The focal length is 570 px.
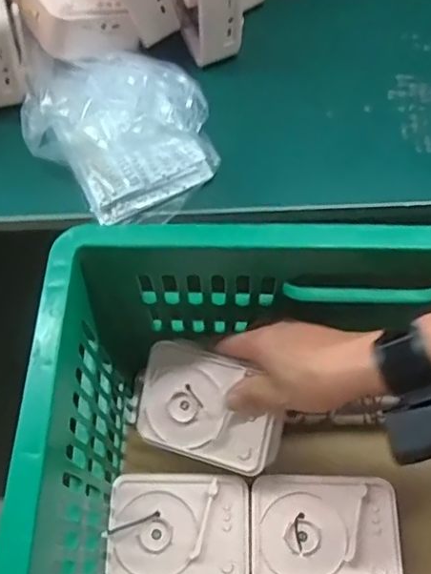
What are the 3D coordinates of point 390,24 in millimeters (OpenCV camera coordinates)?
(170, -255, 584)

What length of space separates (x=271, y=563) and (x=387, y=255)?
277 millimetres

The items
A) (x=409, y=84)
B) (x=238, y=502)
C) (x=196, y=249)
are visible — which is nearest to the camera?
(x=196, y=249)

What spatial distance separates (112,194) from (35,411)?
0.214m

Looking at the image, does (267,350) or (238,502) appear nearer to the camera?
(267,350)

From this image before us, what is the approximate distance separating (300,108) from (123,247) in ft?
0.811

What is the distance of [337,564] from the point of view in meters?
0.471

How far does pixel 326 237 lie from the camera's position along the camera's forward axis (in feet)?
1.328

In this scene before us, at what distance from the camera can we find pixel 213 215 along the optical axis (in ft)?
1.668

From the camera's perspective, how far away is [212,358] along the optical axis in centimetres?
49.7

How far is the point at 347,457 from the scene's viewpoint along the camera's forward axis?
21.67 inches

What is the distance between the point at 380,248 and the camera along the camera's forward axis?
403 mm

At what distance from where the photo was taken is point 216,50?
0.551 m

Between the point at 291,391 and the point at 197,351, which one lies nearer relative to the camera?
the point at 291,391

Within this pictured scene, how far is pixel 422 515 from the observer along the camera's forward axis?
20.24 inches

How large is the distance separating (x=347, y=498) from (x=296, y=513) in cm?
4.7

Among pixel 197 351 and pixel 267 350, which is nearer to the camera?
pixel 267 350

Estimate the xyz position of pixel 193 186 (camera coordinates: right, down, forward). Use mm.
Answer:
(-20, -87, 506)

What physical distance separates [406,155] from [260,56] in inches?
6.77

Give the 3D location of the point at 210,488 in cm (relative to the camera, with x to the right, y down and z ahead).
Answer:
(-0.5, 18.0, 49.8)

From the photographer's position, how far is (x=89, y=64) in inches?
20.67

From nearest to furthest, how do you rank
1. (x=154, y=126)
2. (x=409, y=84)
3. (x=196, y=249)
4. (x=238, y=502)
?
(x=196, y=249), (x=154, y=126), (x=238, y=502), (x=409, y=84)

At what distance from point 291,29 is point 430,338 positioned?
14.14 inches
